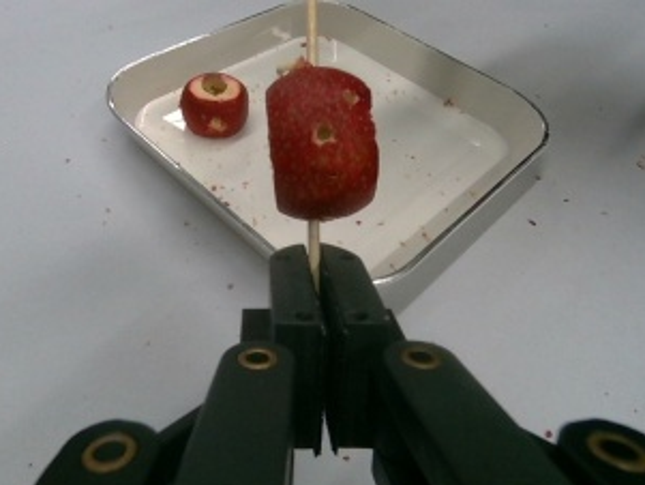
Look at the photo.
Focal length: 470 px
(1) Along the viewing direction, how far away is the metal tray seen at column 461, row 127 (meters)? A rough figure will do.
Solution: 0.22 meters
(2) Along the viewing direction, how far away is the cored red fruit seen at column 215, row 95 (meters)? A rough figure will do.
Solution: 0.20 meters
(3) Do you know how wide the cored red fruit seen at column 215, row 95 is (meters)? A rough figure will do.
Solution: 0.03 meters
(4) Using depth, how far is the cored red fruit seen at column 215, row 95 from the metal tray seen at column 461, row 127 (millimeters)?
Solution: 117 millimeters
